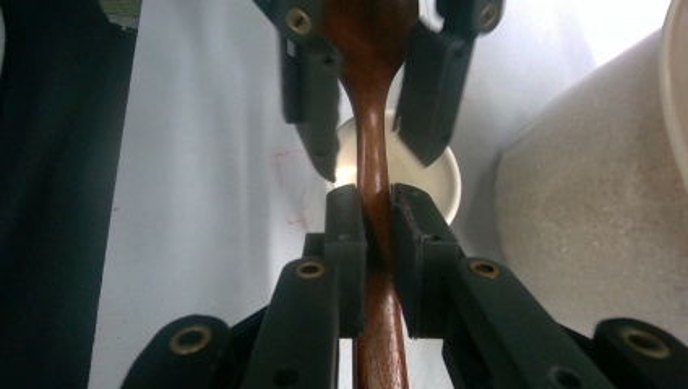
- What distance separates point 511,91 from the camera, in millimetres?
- 278 mm
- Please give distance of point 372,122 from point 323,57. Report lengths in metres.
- 0.026 m
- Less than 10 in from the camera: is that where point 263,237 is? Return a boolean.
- True
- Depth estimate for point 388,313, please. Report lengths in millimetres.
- 87 mm
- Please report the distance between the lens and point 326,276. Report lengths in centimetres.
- 6.7 cm
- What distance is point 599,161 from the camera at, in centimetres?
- 14.9 cm
